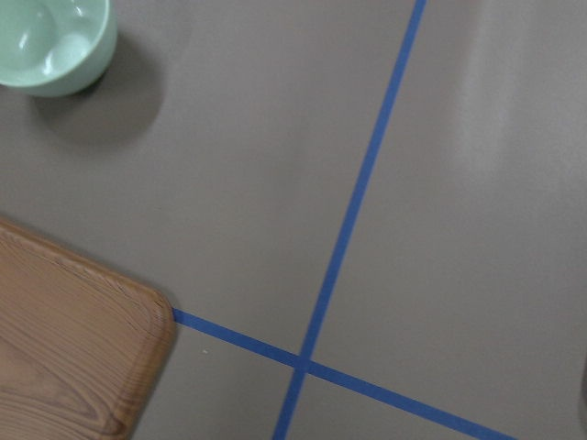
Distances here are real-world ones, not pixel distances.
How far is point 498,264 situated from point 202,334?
25.1 cm

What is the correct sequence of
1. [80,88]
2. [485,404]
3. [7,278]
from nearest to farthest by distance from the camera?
[485,404], [7,278], [80,88]

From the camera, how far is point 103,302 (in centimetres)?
35.3

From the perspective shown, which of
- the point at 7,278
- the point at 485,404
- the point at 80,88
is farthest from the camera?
the point at 80,88

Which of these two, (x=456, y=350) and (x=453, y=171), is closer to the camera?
(x=456, y=350)

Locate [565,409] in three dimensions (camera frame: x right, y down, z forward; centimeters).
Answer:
(20.4, 14.1, 31.9)

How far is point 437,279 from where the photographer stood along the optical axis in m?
0.350

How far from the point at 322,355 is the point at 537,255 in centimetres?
19.4

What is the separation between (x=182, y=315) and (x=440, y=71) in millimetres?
318

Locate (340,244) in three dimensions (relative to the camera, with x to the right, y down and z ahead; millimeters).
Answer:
(40, 19, 364)

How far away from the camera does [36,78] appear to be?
415mm

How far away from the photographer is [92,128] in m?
0.411

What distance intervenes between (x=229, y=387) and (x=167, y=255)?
0.123 m

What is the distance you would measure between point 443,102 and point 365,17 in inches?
4.54

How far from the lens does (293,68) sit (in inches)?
16.08

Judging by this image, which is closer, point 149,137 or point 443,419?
point 443,419

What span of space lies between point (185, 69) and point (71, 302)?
240mm

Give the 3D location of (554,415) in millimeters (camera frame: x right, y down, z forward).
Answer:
(196, 145, 319)

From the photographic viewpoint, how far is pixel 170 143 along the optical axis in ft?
1.313

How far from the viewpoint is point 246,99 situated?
40.5 cm

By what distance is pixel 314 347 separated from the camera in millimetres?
345

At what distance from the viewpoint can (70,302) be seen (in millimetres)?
355

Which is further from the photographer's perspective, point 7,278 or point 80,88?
point 80,88
